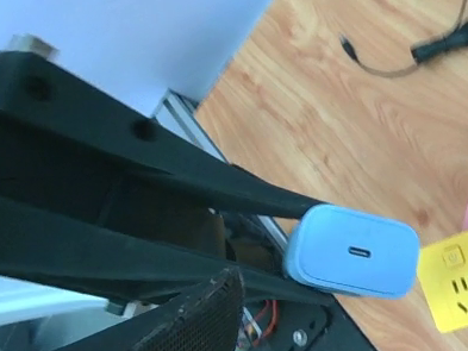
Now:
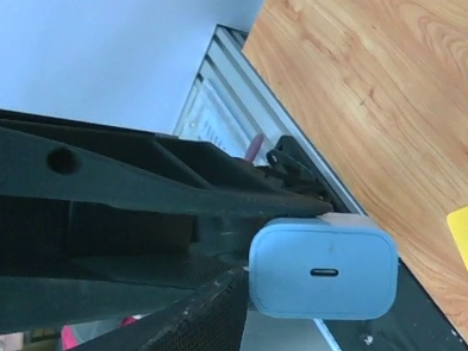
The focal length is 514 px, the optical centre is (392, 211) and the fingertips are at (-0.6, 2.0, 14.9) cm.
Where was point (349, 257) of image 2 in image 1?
[381, 242]
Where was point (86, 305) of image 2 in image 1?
[128, 260]
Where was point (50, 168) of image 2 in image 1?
[134, 133]
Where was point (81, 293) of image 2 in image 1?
[126, 247]
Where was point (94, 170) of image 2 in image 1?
[168, 143]
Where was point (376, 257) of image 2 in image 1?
[402, 244]
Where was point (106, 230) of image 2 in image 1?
[128, 215]
